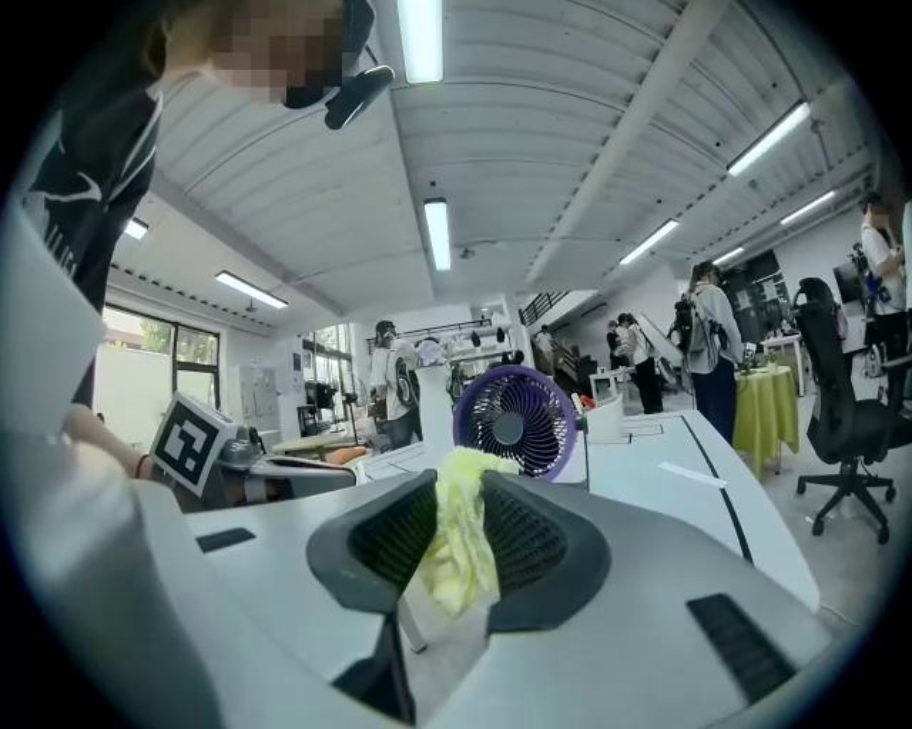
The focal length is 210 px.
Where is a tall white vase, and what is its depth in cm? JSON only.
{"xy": [435, 409], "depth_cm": 54.7}
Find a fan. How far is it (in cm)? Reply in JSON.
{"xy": [515, 413], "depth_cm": 24.3}
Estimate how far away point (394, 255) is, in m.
2.698
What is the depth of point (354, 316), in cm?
402.4
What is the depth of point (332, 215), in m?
1.787
